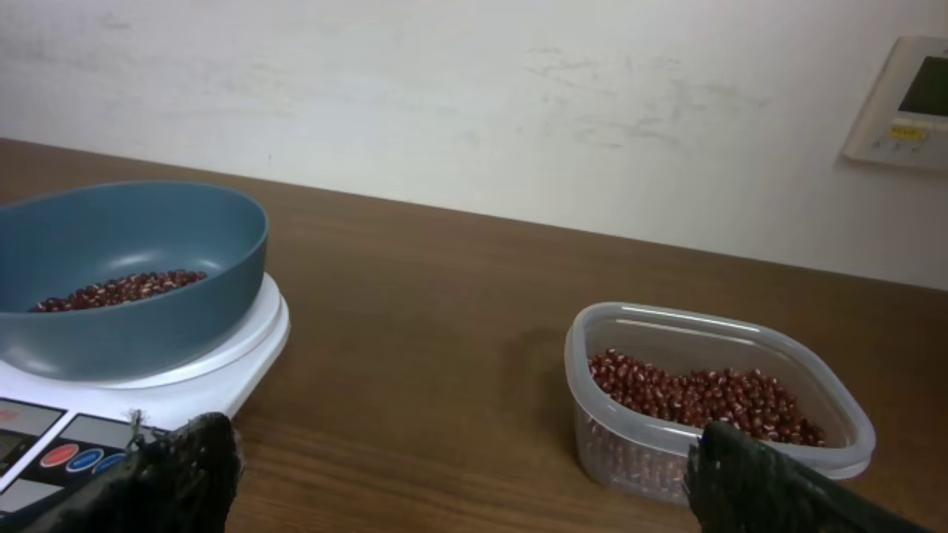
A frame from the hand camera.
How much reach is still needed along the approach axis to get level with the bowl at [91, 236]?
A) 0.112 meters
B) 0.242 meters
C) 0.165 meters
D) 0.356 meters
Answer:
B)
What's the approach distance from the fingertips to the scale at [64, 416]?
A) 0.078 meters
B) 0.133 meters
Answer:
B)
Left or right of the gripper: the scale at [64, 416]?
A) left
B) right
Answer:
A)
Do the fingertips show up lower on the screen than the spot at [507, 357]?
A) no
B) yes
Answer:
B)
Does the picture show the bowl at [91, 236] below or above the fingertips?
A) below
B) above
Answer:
B)
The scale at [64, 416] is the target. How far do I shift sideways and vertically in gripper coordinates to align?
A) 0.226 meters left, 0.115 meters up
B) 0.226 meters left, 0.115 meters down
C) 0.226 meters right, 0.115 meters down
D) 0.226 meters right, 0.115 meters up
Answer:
B)
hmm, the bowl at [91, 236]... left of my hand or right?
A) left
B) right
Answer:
A)
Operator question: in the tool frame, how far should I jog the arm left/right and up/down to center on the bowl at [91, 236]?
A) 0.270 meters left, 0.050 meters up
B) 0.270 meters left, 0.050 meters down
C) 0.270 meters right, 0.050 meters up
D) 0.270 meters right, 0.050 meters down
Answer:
B)
